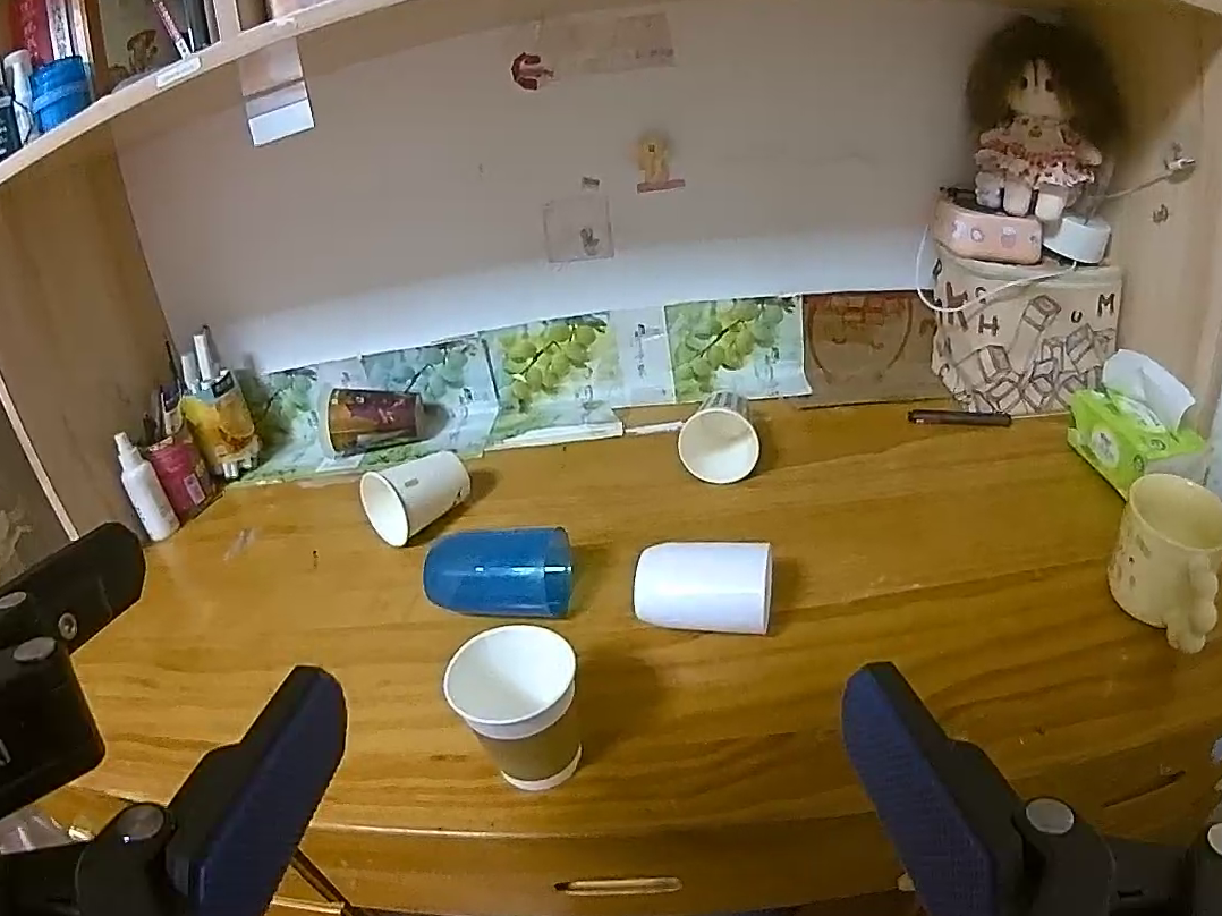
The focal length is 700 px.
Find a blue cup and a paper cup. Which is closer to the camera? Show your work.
Blue cup: at (495, 573), depth ≈ 48.8 cm
Paper cup: at (413, 494), depth ≈ 59.4 cm
Compare the depths: 48.8 < 59.4
Closer: blue cup
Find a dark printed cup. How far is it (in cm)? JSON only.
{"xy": [375, 421], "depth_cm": 75.0}
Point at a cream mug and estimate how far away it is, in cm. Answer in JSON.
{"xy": [1165, 559], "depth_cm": 34.3}
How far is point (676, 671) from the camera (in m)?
0.448
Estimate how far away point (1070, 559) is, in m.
0.460
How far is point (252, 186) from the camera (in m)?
0.678
